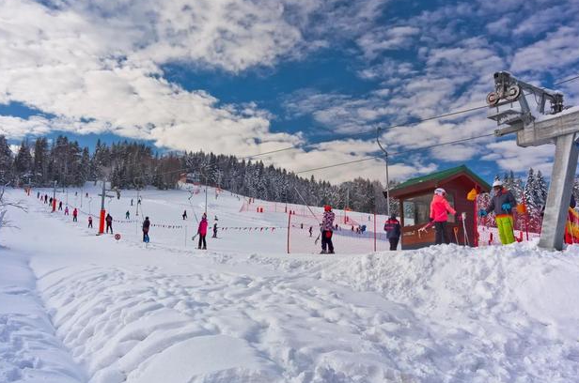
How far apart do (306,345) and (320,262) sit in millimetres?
5679

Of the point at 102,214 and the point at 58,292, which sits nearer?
the point at 58,292

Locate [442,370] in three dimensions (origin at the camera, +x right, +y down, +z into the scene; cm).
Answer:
(148, 174, 374)

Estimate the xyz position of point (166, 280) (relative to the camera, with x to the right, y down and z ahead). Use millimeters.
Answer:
(-2529, 1834, 7923)

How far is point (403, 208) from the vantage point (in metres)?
20.2

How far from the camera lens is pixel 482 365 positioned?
3932 millimetres

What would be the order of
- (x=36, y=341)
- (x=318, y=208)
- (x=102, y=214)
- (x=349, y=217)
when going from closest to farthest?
(x=36, y=341), (x=102, y=214), (x=349, y=217), (x=318, y=208)

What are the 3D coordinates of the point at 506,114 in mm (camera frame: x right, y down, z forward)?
(4809, -1697, 8596)

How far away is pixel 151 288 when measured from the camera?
699 cm

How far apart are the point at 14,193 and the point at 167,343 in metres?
81.7

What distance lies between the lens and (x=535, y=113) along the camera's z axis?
27.4 feet

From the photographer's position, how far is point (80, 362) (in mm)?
4442

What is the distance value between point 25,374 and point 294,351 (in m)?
2.64

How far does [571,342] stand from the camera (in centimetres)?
455

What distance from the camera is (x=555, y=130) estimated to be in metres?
7.95

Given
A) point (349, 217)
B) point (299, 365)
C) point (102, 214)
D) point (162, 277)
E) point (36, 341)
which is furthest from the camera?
point (349, 217)

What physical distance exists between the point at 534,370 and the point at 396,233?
34.9 ft

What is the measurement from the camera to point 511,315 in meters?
5.34

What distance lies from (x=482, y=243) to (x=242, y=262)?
19.5 m

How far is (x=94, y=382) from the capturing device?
386cm

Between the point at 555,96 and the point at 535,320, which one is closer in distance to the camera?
the point at 535,320

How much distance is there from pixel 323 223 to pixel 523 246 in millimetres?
6524

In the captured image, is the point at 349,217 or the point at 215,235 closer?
the point at 215,235
